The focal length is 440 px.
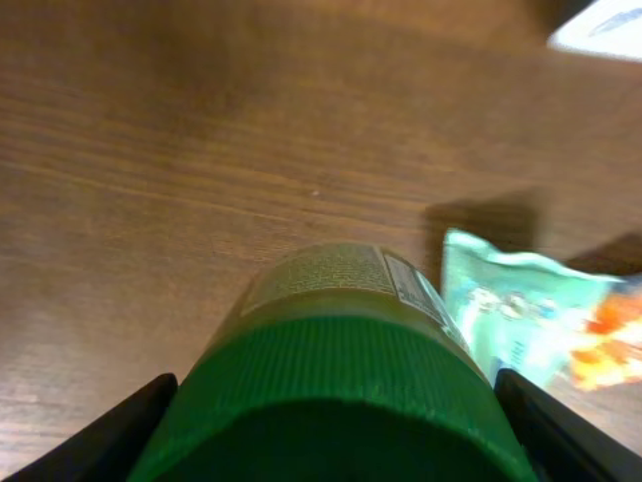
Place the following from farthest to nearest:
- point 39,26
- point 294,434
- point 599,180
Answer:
point 599,180, point 39,26, point 294,434

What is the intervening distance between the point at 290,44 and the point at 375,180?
8.1 centimetres

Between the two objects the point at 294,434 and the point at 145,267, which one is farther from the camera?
the point at 145,267

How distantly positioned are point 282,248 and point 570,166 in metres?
0.168

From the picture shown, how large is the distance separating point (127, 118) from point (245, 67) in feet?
0.212

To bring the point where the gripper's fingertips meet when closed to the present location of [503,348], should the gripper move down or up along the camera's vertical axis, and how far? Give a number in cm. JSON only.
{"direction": "down", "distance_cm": 2.4}

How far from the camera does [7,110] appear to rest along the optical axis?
0.719 feet

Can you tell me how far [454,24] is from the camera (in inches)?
8.63

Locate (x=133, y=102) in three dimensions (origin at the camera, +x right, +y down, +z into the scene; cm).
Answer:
(-9.4, -6.9, 22.1)

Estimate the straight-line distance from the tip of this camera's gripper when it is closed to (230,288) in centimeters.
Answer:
15.9

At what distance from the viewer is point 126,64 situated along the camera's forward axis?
8.54 inches

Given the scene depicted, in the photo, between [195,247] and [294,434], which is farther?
[195,247]

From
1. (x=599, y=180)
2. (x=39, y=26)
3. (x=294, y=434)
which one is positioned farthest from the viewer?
(x=599, y=180)

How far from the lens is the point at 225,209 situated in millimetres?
235

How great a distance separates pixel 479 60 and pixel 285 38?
0.101 m

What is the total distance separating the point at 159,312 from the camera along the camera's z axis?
24.6 cm

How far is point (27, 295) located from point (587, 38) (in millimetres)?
317

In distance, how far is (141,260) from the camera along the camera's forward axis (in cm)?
23.9

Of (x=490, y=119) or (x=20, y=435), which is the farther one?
(x=20, y=435)

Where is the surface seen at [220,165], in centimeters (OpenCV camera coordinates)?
(-5.3, -3.9, 23.0)

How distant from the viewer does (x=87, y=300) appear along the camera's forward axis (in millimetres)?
242

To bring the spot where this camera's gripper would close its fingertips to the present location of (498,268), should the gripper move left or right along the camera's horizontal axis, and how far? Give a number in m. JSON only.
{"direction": "right", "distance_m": 0.087}

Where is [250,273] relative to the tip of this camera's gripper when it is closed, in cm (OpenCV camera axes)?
(-4.2, -1.6, 14.8)

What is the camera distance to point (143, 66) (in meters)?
0.217

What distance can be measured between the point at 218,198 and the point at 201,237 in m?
0.023

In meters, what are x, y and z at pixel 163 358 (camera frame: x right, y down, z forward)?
(-0.090, 0.067, 0.252)

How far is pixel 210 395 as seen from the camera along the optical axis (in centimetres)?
6.5
